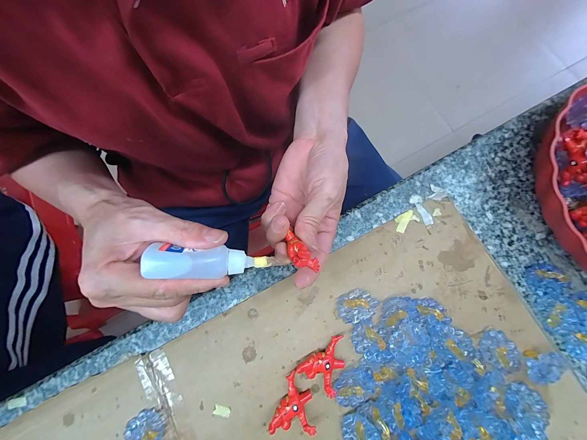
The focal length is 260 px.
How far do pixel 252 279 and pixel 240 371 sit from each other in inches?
3.33

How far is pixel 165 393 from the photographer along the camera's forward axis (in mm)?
239

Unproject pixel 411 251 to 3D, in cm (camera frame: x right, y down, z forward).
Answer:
(12.0, 3.2, 26.0)

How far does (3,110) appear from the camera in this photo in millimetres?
196

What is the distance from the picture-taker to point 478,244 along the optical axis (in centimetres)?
25.7

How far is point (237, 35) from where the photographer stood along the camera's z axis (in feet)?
0.572

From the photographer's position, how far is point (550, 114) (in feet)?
0.946

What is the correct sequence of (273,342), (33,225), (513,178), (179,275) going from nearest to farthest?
(179,275) → (273,342) → (513,178) → (33,225)

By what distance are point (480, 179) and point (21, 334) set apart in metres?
0.718

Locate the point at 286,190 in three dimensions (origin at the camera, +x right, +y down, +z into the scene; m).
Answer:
(-0.007, -0.027, 0.238)

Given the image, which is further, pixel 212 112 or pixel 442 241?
pixel 442 241

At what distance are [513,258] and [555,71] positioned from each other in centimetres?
140.4

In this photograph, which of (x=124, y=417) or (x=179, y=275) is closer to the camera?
(x=179, y=275)

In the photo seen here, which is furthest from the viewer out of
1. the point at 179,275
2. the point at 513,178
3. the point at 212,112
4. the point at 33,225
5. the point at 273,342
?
the point at 33,225

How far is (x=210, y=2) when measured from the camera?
0.501 feet

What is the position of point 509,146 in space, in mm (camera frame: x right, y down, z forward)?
(240, -81, 285)

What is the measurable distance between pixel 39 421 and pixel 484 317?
424 millimetres

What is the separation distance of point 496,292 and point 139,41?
348 millimetres

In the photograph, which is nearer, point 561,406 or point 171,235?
point 171,235

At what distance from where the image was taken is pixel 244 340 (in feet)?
0.809

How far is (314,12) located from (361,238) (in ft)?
0.681

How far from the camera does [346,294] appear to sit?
250mm

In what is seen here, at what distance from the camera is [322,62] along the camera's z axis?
0.904 feet
